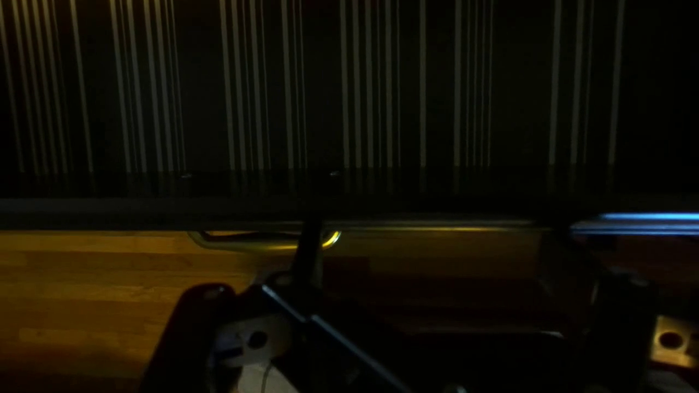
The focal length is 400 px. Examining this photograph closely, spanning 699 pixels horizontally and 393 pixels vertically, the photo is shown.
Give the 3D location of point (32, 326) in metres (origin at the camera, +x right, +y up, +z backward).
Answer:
(-1.217, -0.489, -1.526)

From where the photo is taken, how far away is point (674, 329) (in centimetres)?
11.2

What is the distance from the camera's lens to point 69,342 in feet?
4.954

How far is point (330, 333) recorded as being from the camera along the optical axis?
0.288 feet

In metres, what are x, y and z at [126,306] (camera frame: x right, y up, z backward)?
(-0.821, -0.396, -1.459)

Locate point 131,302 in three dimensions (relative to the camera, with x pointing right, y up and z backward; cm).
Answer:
(-80.3, -37.9, -145.6)

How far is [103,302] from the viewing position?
1.472 meters

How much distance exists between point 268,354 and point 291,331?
0.40 inches

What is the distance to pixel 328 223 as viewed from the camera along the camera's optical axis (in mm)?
164

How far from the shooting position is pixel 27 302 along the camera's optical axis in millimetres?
1518

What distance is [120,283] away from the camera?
4.762 feet

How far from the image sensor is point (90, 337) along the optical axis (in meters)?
1.496

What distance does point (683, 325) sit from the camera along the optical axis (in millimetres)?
111
